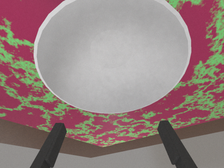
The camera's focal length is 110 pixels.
How far is the bowl at (112,53) from where the picture was taken (mm)?
Roughly 208 mm.
Check if the spot at (113,18) is closer to camera than the spot at (70,107).
Yes.
How much deeper does the spot at (22,34) sit in the image than the spot at (186,41) (mm)?
Roughly 63 mm.
what is distance of the spot at (74,71) to the camera
Report lengths in mm.
Roughly 205 mm.
